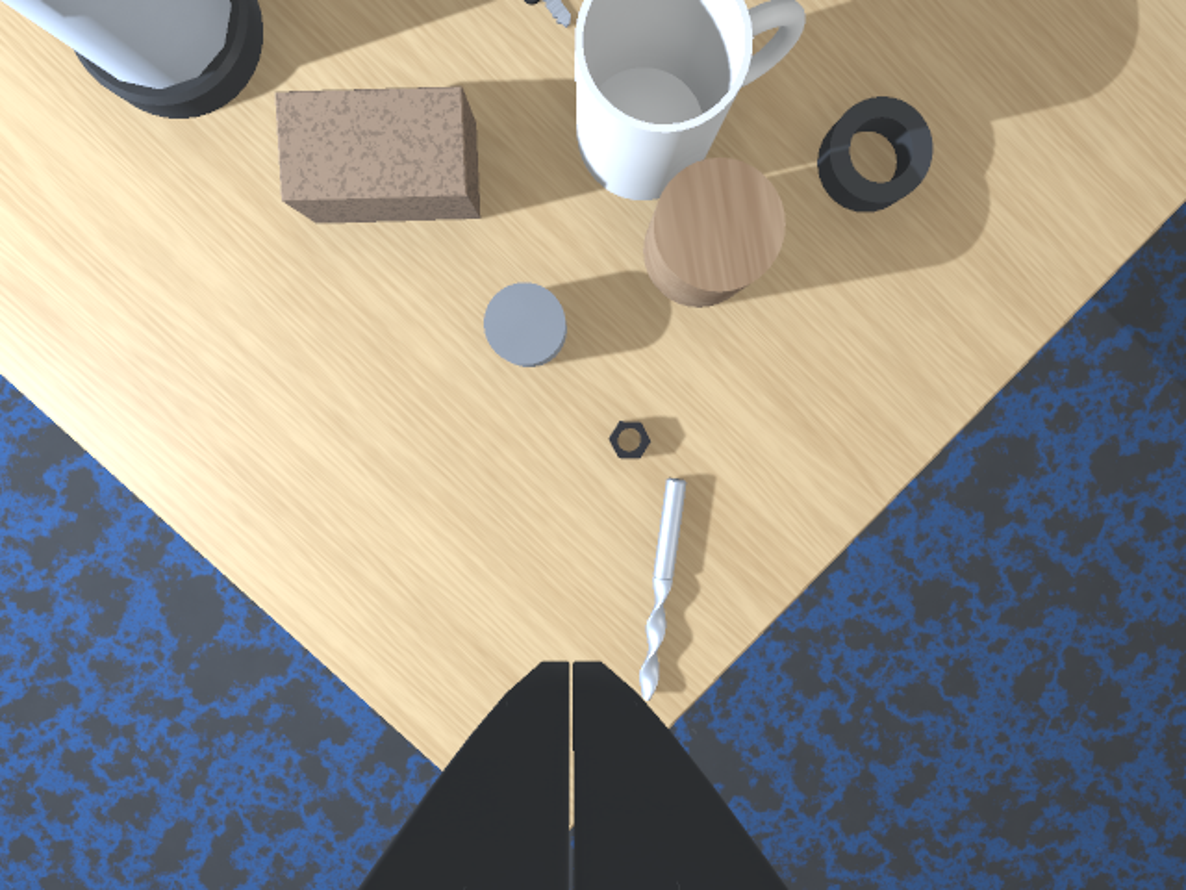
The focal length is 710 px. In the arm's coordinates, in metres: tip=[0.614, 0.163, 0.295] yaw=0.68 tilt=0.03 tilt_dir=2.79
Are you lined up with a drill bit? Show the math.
Drill bit: at (662, 581)
Where the gripper would land: (578, 509)
Offset right in the picture ≈ 0.046 m
Offset up in the picture ≈ -0.037 m
Picture right, in the arm's axes = (cos(yaw), sin(yaw)) = (cos(0.68), sin(0.68)) = (0.778, 0.629)
Picture up, in the arm's axes = (-sin(yaw), cos(yaw)) = (-0.629, 0.778)
Move = offset right × picture right + offset up × picture up = 0.046 × (0.778, 0.629) + (-0.037) × (-0.629, 0.778) = (0.059, 0.000) m
New position = tip + move = (0.614, 0.163) + (0.059, 0.000) = (0.673, 0.163) m
Distance to move = √(0.059² + 0.000²) = 0.059 m
Lined up (within 0.02 m)? 0.059 ≥ 0.02, so no
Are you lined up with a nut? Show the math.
Nut: at (642, 444)
Where the gripper would land: (578, 509)
Offset right in the picture ≈ 0.035 m
Offset up in the picture ≈ 0.036 m
Picture right, in the arm's axes = (cos(yaw), sin(yaw)) = (cos(0.68), sin(0.68)) = (0.778, 0.629)
Picture up, in the arm's axes = (-sin(yaw), cos(yaw)) = (-0.629, 0.778)
Move = offset right × picture right + offset up × picture up = 0.035 × (0.778, 0.629) + 0.036 × (-0.629, 0.778) = (0.005, 0.050) m
New position = tip + move = (0.614, 0.163) + (0.005, 0.050) = (0.619, 0.213) m
Distance to move = √(0.005² + 0.050²) = 0.050 m
Lined up (within 0.02 m)? 0.050 ≥ 0.02, so no
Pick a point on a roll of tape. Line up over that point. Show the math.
Roll of tape: at (901, 139)
Where the gripper would land: (578, 509)
Offset right in the picture ≈ 0.167 m
Offset up in the picture ≈ 0.193 m
Picture right, in the arm's axes = (cos(yaw), sin(yaw)) = (cos(0.68), sin(0.68)) = (0.778, 0.629)
Picture up, in the arm's axes = (-sin(yaw), cos(yaw)) = (-0.629, 0.778)
Move = offset right × picture right + offset up × picture up = 0.167 × (0.778, 0.629) + 0.193 × (-0.629, 0.778) = (0.009, 0.255) m
New position = tip + move = (0.614, 0.163) + (0.009, 0.255) = (0.623, 0.418) m
Distance to move = √(0.009² + 0.255²) = 0.255 m
Lined up before moving (within 0.02 m)? 0.255 ≥ 0.02, so no
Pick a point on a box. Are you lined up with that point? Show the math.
Box: at (378, 154)
Where the gripper would land: (578, 509)
Offset right in the picture ≈ -0.091 m
Offset up in the picture ≈ 0.172 m
Picture right, in the arm's axes = (cos(yaw), sin(yaw)) = (cos(0.68), sin(0.68)) = (0.778, 0.629)
Picture up, in the arm's axes = (-sin(yaw), cos(yaw)) = (-0.629, 0.778)
Move = offset right × picture right + offset up × picture up = -0.091 × (0.778, 0.629) + 0.172 × (-0.629, 0.778) = (-0.179, 0.077) m
New position = tip + move = (0.614, 0.163) + (-0.179, 0.077) = (0.435, 0.240) m
Distance to move = √((-0.179)² + 0.077²) = 0.195 m
Lined up (within 0.02 m)? 0.195 ≥ 0.02, so no
